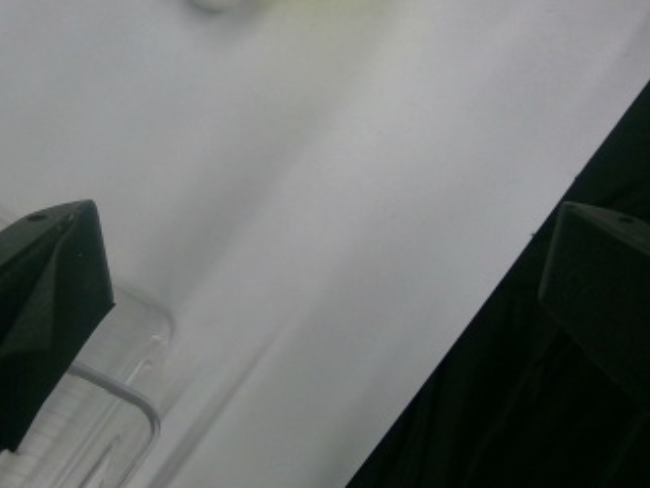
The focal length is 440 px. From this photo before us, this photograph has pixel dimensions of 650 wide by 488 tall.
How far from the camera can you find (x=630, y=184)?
12.08 inches

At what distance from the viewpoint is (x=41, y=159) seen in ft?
0.531

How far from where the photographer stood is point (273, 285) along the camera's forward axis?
0.657 feet

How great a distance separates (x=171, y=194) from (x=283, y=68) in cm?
7.7

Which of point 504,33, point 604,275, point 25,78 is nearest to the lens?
point 604,275

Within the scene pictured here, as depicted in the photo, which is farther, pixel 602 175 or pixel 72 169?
pixel 602 175

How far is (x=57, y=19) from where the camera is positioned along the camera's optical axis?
165 millimetres

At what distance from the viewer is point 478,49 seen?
245 mm

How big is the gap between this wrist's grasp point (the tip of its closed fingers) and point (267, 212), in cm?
9.4

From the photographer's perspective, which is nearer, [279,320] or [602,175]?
[279,320]

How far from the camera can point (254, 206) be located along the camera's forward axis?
0.642 ft

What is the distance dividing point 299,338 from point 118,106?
0.411 ft

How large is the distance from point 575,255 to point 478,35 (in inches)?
8.06

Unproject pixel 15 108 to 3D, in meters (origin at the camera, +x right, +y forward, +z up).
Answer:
(-0.116, 0.159, 0.050)

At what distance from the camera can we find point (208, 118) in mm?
187

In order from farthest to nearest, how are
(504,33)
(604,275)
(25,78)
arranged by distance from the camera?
(504,33)
(25,78)
(604,275)

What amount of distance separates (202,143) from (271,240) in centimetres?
5.2

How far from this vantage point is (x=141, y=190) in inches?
6.91

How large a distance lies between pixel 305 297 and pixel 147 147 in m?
0.094

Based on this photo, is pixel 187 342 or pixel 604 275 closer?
pixel 604 275

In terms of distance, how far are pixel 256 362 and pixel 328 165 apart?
9.7 cm

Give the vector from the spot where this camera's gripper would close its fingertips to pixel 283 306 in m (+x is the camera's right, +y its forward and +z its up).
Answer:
(-0.019, 0.094, -0.033)

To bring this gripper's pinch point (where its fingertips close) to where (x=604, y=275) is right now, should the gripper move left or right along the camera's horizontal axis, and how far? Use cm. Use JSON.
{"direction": "right", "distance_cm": 4.7}

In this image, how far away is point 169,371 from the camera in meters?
0.192

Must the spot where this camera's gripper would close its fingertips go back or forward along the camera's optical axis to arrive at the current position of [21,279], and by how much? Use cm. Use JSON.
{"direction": "back", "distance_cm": 5.1}

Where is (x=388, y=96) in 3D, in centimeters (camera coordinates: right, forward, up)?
(3.2, 22.3, 7.4)

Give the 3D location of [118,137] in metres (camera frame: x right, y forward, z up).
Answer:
(-0.082, 0.172, 0.043)
